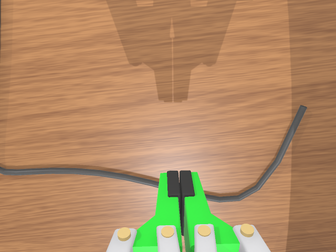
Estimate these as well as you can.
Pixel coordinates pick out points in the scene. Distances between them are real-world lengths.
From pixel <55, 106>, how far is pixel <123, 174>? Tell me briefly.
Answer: Estimated: 6.6 centimeters.
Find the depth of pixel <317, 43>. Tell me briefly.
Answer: Roughly 15.1 centimeters.
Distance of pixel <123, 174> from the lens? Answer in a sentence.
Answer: The camera is 18.4 centimeters from pixel <123, 174>.
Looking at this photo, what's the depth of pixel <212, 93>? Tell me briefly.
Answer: Close to 16.3 centimeters.
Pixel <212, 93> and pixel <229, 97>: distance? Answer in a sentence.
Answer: They're about 1.2 centimeters apart.
